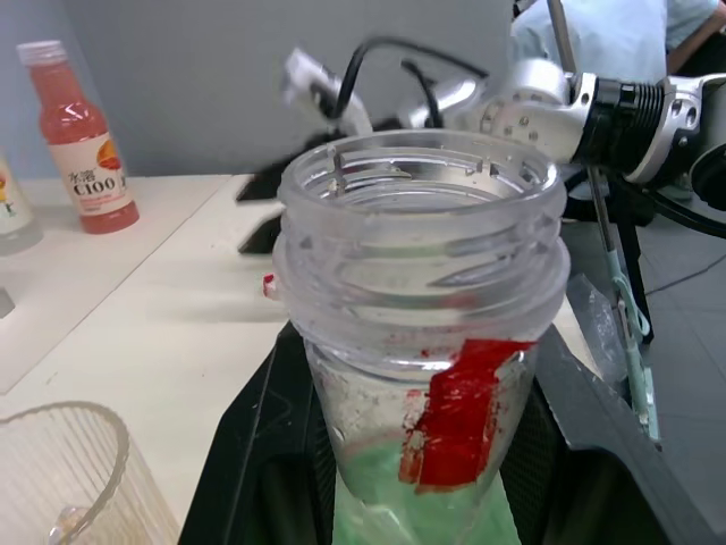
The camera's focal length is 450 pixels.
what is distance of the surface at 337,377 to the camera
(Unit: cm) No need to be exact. I'd say 6 cm.
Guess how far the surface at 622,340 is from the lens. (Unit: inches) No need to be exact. Its depth is about 39 in.
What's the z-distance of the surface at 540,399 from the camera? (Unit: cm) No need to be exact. 6 cm from the camera.
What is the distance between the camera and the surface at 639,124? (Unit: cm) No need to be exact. Looks like 28 cm.
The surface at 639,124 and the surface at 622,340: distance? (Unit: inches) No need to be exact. Best guess: 34 in.
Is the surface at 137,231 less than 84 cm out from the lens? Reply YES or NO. YES
